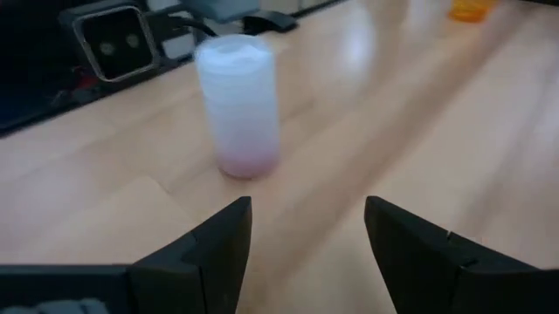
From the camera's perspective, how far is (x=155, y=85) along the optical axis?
8.55 inches

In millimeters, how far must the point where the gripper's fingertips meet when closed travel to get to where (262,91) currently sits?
50

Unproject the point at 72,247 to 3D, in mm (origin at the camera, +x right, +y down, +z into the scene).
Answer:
(-89, 38, 120)

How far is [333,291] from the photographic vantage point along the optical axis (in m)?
0.107

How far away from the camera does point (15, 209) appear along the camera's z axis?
13.4 centimetres

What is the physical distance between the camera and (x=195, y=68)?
235 mm

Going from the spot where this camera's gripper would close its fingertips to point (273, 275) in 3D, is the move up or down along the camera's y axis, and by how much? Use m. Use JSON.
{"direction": "down", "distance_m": 0.027}

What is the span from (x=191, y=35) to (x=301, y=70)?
0.100 meters

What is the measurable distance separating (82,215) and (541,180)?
0.229m

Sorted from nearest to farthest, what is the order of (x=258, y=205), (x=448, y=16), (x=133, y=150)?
(x=258, y=205)
(x=133, y=150)
(x=448, y=16)

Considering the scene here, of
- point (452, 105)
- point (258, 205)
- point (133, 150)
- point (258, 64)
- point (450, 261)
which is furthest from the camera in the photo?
point (452, 105)

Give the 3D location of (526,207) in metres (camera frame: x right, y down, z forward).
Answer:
(0.116, 0.023, 0.134)

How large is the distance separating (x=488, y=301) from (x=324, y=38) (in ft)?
0.887

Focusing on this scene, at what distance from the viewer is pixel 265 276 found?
111mm

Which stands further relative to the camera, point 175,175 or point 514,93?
point 514,93

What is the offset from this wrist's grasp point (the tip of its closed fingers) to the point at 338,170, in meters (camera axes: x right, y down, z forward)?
(0.020, -0.012, 0.042)

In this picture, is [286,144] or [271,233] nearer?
[271,233]

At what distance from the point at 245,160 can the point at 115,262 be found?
0.069 meters

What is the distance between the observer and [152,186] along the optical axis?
145mm

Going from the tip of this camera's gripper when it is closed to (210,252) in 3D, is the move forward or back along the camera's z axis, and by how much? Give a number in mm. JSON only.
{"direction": "back", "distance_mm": 45}

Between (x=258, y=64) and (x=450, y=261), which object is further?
(x=258, y=64)

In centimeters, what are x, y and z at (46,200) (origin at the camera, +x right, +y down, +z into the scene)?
(-11.6, 2.1, 13.9)

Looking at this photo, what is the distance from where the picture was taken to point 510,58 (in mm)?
245

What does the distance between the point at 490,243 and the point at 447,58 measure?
0.614 ft

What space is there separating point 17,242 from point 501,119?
0.893 feet

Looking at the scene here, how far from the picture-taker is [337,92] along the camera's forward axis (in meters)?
0.207

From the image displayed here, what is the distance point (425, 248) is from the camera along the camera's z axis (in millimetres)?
68
